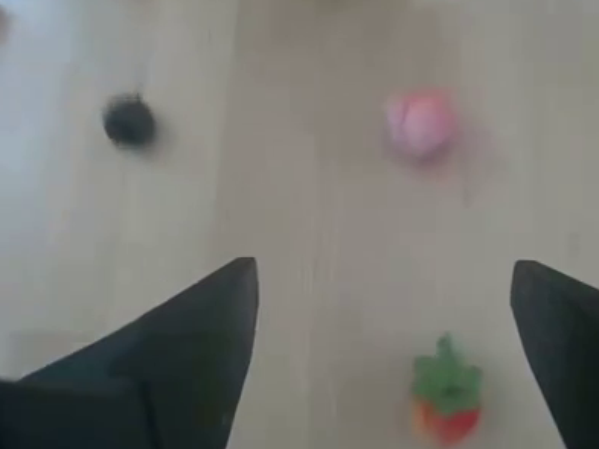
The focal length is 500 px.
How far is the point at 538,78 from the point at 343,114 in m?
0.09

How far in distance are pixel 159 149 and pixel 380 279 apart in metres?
0.13

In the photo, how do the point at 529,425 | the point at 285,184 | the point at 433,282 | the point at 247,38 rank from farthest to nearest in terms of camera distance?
the point at 247,38 → the point at 285,184 → the point at 433,282 → the point at 529,425

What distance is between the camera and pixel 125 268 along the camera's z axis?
234 mm

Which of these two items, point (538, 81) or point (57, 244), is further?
point (57, 244)

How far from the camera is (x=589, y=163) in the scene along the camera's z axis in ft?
0.66

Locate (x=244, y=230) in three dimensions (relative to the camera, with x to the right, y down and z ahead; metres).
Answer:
(-0.024, 0.003, 0.227)

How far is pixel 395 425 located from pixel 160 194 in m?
0.15

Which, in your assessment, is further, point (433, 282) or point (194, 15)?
point (194, 15)

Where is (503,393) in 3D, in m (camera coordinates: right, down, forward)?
(0.077, 0.064, 0.182)

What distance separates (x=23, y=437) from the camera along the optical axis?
0.145 ft

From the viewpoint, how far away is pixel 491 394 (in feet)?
0.60

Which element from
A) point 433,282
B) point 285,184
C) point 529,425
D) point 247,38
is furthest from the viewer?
point 247,38

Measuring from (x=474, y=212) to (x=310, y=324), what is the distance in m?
0.08

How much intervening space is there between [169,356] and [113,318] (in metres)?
0.17

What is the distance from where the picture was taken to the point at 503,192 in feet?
0.67

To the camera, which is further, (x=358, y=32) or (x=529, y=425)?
(x=358, y=32)

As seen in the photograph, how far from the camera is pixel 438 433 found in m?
0.18

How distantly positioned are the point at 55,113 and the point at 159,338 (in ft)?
0.79

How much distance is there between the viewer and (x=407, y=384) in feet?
0.63

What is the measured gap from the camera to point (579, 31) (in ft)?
0.72

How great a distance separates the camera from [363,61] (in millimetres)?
241

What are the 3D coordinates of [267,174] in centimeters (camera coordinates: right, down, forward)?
(-1.4, -2.4, 23.3)
